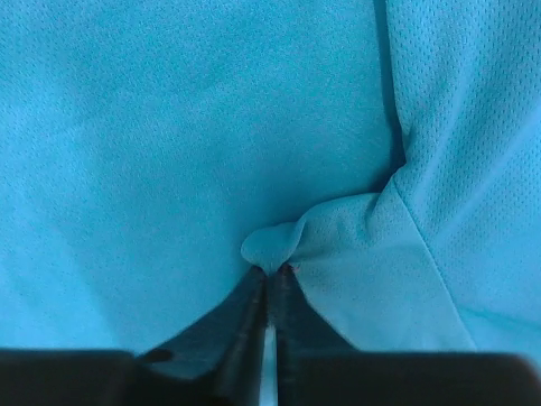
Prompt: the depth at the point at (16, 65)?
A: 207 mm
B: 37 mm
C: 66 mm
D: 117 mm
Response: D: 117 mm

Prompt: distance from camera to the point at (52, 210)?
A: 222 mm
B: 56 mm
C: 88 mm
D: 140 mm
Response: D: 140 mm

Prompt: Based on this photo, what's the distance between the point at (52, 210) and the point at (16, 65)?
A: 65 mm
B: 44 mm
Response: B: 44 mm

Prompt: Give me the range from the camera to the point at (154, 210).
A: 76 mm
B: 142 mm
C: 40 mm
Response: B: 142 mm

